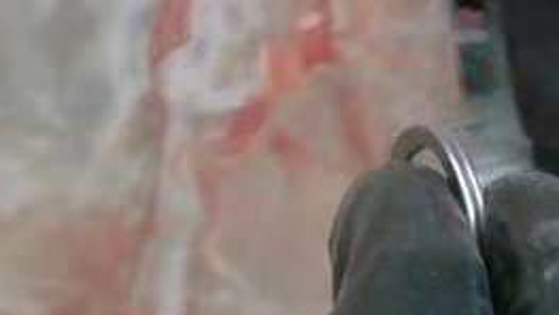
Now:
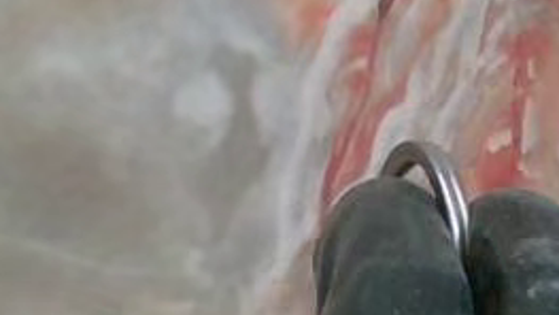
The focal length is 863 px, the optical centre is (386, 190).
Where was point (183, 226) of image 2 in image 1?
[32, 76]
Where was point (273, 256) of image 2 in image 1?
[114, 106]
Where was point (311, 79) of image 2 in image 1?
out of view
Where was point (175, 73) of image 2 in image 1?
out of view
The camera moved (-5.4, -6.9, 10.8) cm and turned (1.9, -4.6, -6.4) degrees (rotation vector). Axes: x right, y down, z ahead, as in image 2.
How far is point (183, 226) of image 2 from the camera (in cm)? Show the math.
Match in image 1: (32, 76)
Lens distortion: small
With the camera's turn undone = (32, 76) rotated by (-1.9, 4.6, 6.4) degrees = (124, 74)
Disparity in y = 74 − 226 = -152 px
Pixels from centre = 74 − 190 = -116 px
Depth = (focal length × move down − pixels from centre × move ahead) ÷ disparity = (863 × (-6.9) − (-116) × 10.8) ÷ (-152) = (-5954.7 − (-1252.8)) ÷ (-152) = -4701.9 ÷ (-152) = 30.9 cm
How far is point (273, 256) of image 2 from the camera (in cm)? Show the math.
Match in image 1: (114, 106)
Lens distortion: small
With the camera's turn undone = (114, 106) rotated by (-1.9, 4.6, 6.4) degrees = (198, 111)
Disparity in y = 111 − 256 = -145 px
Pixels from centre = 111 − 190 = -79 px
Depth = (focal length × move down − pixels from centre × move ahead) ÷ disparity = (863 × (-6.9) − (-79) × 10.8) ÷ (-145) = (-5954.7 − (-853.2)) ÷ (-145) = -5101.5 ÷ (-145) = 35.2 cm
